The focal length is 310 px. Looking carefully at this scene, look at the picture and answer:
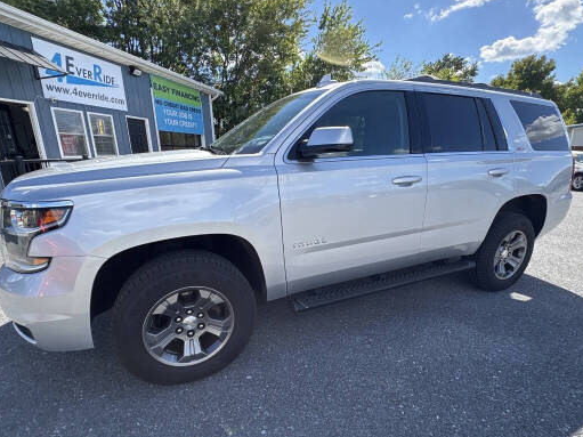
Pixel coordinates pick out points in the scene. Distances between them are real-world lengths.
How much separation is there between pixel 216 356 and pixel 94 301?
35.0 inches

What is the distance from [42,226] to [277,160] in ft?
4.63

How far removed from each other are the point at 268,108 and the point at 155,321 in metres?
2.12

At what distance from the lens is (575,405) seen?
6.18 feet

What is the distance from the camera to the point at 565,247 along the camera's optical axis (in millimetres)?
5113

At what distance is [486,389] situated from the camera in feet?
6.62

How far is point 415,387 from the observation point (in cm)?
204

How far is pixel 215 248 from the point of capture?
2.28 m

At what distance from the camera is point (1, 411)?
180 cm

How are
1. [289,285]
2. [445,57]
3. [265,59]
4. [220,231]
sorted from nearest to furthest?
[220,231] < [289,285] < [265,59] < [445,57]

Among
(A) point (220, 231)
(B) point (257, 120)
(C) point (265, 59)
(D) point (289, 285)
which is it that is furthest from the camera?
(C) point (265, 59)

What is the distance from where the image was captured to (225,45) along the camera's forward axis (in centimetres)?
1570

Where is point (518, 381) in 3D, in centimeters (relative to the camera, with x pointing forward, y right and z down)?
(209, 154, 111)

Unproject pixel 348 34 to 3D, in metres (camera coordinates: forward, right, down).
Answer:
(20.09, 3.52, -11.37)

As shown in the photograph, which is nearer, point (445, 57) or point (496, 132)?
point (496, 132)

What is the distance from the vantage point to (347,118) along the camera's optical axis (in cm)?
252

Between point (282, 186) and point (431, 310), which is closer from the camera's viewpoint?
point (282, 186)

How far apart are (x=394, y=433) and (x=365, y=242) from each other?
1.27m

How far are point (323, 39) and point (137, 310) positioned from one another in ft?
73.5

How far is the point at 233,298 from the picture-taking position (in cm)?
207

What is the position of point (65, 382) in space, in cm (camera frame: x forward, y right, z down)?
(204, -155, 113)

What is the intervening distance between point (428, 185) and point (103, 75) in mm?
9225

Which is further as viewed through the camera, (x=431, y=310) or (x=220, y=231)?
(x=431, y=310)
